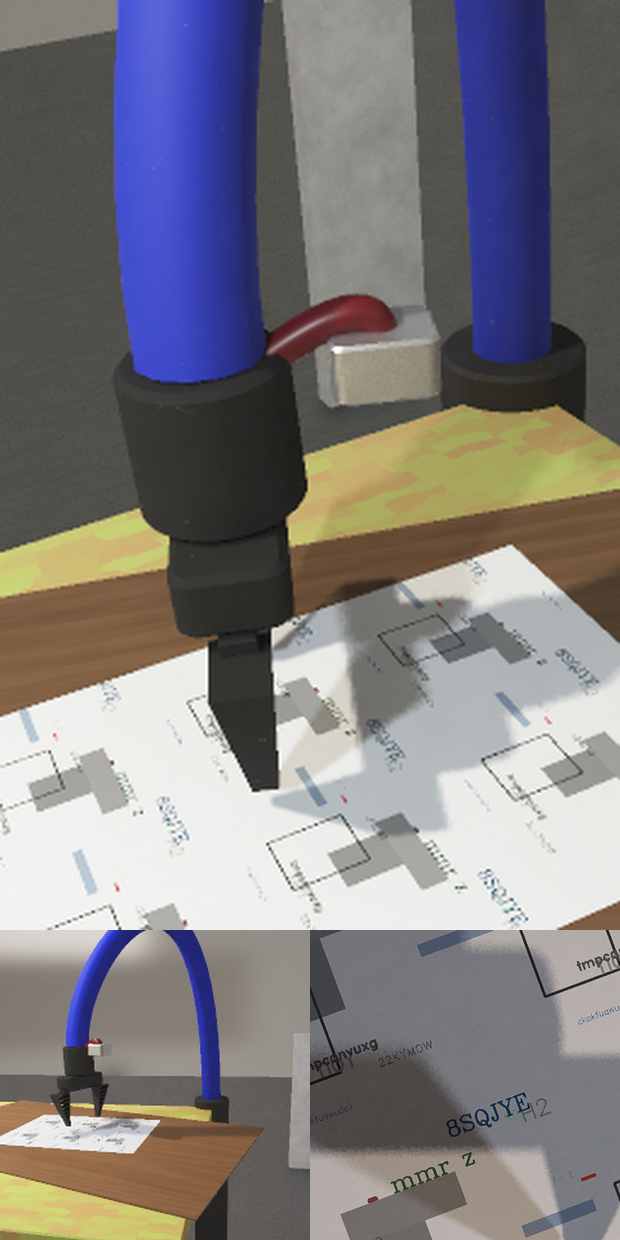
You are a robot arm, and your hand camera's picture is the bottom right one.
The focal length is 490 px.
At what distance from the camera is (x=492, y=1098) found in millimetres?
155

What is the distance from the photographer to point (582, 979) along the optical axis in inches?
6.14

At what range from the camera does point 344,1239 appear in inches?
6.01

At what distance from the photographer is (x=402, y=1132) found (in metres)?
0.15

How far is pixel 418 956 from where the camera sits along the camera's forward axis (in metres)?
0.15

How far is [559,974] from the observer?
6.12 inches
